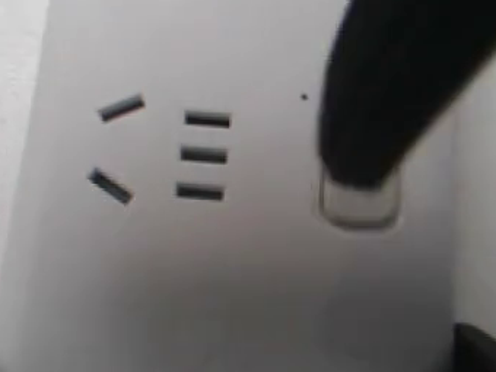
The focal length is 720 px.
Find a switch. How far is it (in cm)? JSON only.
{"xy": [361, 202], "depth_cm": 11.2}
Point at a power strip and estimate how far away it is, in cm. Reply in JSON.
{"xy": [218, 279], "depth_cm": 10.8}
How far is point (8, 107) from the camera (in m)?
0.153
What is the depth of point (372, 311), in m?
0.109
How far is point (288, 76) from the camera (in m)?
0.117
